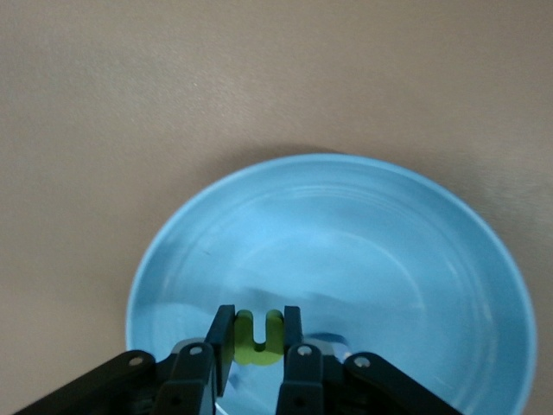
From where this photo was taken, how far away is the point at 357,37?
roughly 161 millimeters

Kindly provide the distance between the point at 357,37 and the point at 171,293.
roughly 161 millimeters

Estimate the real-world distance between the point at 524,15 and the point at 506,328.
roughly 148 millimeters

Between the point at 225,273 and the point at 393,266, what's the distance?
roughly 90 millimeters

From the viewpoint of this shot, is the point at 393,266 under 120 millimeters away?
no

